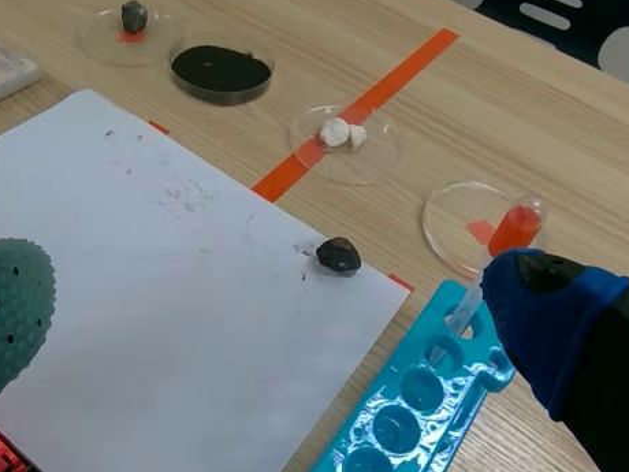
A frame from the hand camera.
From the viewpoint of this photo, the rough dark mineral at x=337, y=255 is 13 in away.
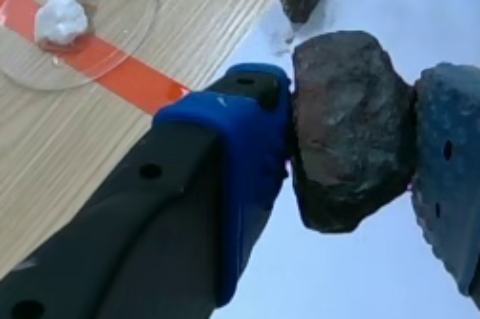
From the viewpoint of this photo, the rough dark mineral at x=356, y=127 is 5 in away.
